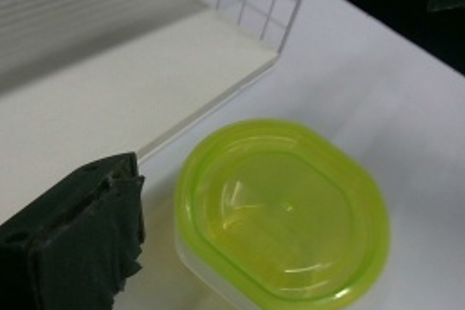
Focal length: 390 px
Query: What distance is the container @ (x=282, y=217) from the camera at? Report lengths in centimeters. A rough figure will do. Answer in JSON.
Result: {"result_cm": 18}
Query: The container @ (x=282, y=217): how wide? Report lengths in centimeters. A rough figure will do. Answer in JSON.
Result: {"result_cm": 10}
